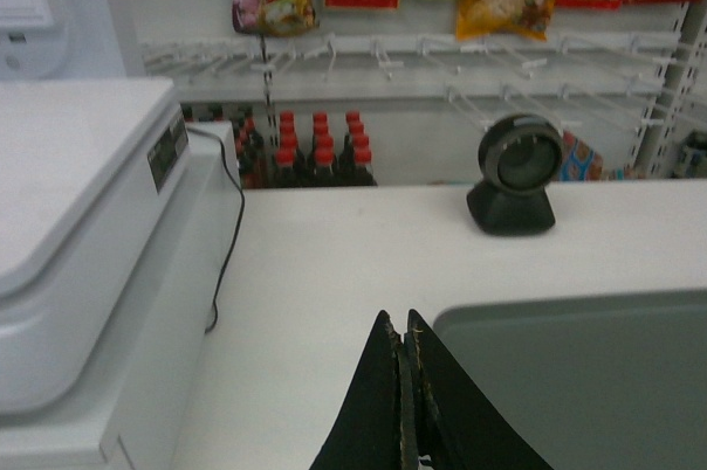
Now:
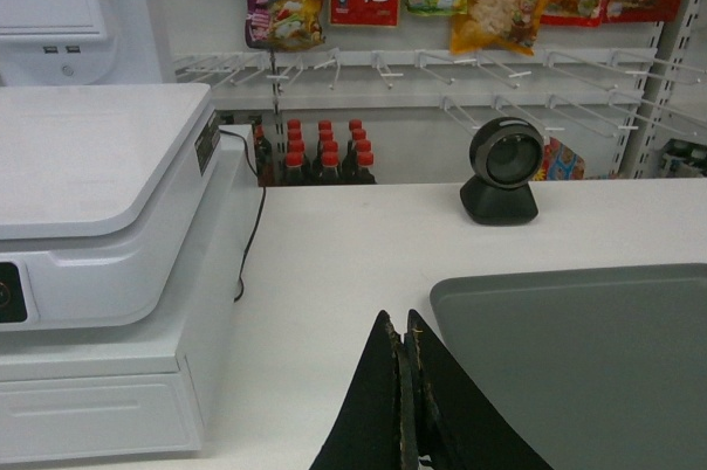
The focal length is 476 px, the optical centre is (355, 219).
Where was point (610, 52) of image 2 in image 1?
[630, 36]
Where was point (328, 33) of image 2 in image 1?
[322, 17]
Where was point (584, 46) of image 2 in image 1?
[601, 30]
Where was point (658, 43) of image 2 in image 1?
[682, 27]
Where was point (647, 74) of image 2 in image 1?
[669, 60]
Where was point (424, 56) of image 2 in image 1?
[427, 42]
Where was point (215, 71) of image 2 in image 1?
[199, 60]
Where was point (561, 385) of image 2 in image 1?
[589, 445]
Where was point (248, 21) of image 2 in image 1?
[235, 4]
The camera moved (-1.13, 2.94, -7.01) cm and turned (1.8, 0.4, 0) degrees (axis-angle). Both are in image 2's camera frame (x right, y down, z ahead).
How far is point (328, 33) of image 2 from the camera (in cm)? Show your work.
Same point in image 1: (322, 17)
Lens distortion: small
With the camera's turn undone = (322, 17) rotated by (-1.8, -0.4, 0) degrees = (319, 34)
Parallax in x = 319 - 328 = -9 px, too small to triangulate
Depth: about 101.6 cm
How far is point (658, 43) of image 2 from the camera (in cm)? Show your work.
Same point in image 1: (682, 27)
Lens distortion: small
With the camera's turn undone = (682, 27) rotated by (-1.8, -0.4, 0) degrees = (673, 45)
Parallax in x = 673 - 658 = 15 px
Pixels from centre = 673 - 355 = 318 px
Depth = (focal length * move right - pixels from centre * move ahead) / parallax = (476 * (-1.13) - 318 * (-7.01)) / 15 = (-537.88 - (-2229.18)) / 15 = 1691.3 / 15 = 112.8 cm
